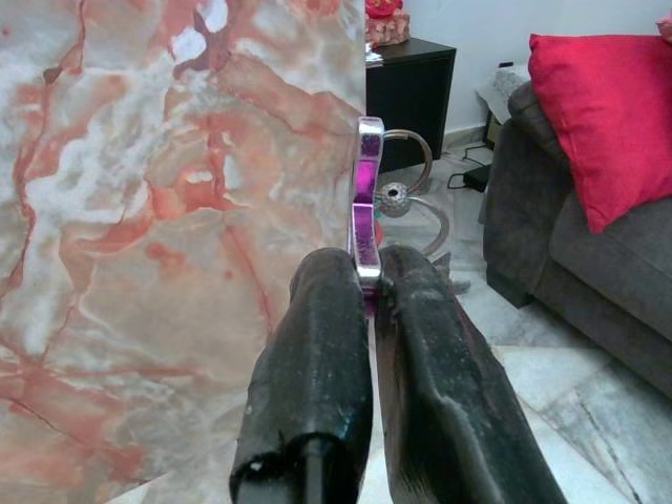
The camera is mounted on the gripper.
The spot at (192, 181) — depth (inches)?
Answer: Around 15.6 inches.
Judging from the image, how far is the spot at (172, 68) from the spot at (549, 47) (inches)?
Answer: 30.6 inches
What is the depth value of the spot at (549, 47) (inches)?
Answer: Approximately 32.8 inches.
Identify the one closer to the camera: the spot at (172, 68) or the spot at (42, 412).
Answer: The spot at (172, 68), I think.
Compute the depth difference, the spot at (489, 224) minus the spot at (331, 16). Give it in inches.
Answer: It's 28.1 inches deeper.
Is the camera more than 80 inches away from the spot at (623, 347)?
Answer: No
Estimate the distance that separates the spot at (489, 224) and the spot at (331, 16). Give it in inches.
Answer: About 32.9 inches apart.
